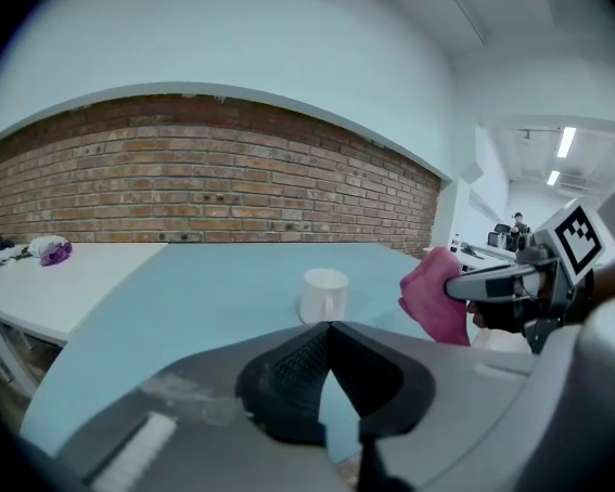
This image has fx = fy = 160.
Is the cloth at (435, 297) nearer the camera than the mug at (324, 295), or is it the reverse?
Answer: The cloth is in front.
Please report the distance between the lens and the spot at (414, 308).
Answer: Somewhere near 18.1 centimeters.
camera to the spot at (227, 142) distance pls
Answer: I'd estimate 61.9 centimeters.
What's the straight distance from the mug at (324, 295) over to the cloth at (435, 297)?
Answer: It's about 16.3 centimeters.
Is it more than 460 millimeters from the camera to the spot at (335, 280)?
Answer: Nope
